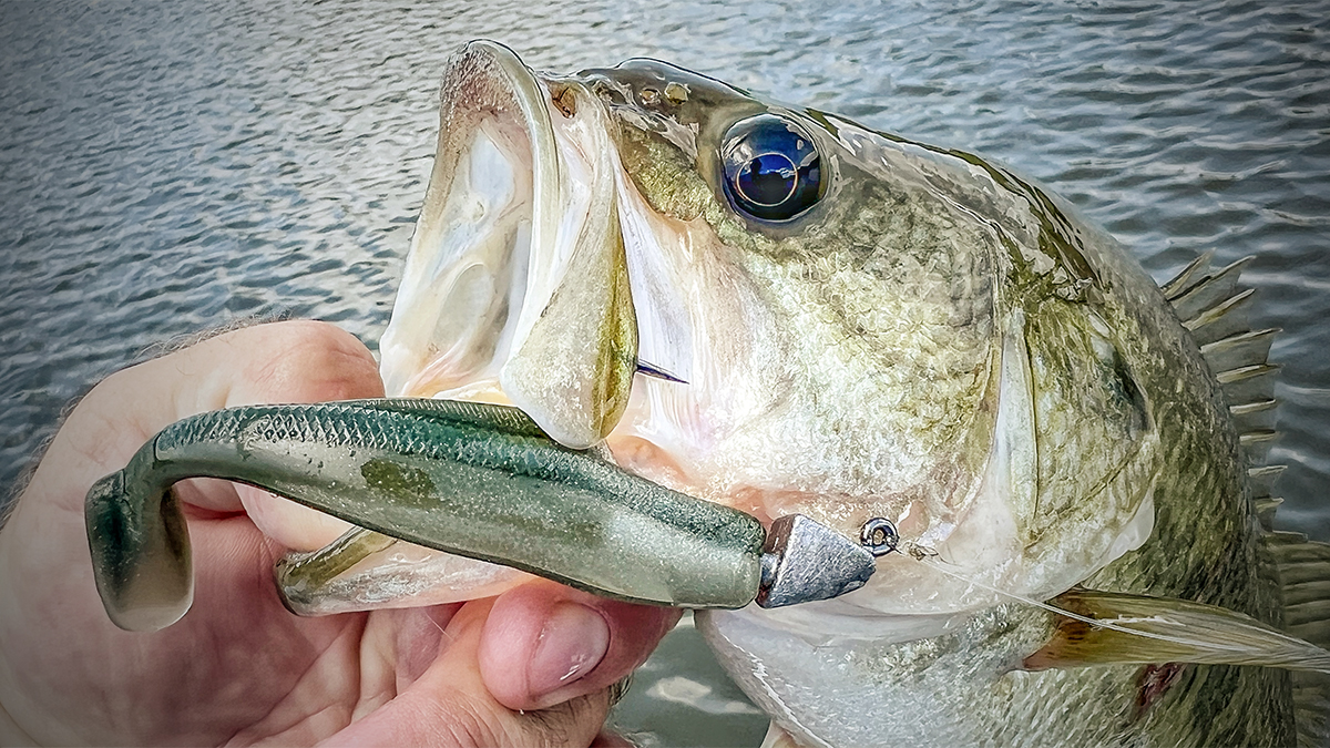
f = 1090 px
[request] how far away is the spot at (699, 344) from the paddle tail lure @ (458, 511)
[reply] It's about 68 mm.
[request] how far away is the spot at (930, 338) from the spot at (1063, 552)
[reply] It's about 54 mm.
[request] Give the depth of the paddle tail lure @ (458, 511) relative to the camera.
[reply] Approximately 162 mm.
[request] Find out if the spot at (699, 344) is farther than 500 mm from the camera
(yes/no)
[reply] no
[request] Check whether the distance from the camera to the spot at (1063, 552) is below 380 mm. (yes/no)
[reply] yes
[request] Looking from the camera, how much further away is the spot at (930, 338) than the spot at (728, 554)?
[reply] It's 47 mm deeper.
